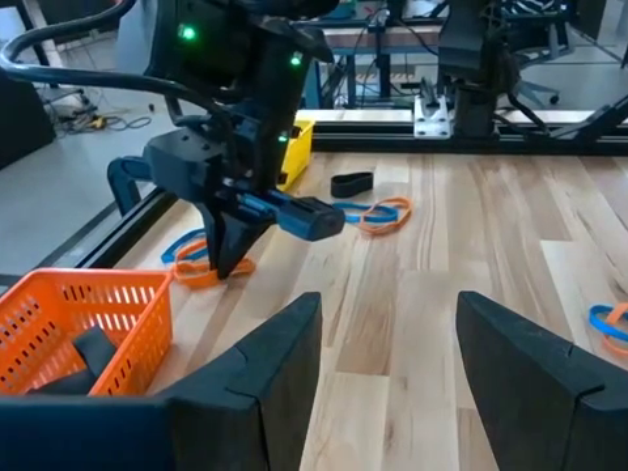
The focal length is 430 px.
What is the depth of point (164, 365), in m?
0.31
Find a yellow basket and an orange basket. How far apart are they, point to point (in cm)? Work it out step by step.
Yellow basket: pixel (298, 149), depth ≈ 53.0 cm
Orange basket: pixel (11, 352), depth ≈ 28.6 cm
Offset across the image ≈ 25.0 cm
Depth offset = 53.0 - 28.6 = 24.4 cm
Distance = √(offset across the image² + depth offset²) = √(25.0² + 24.4²) = 34.9 cm
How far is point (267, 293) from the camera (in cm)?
36.8
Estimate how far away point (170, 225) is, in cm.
46.4
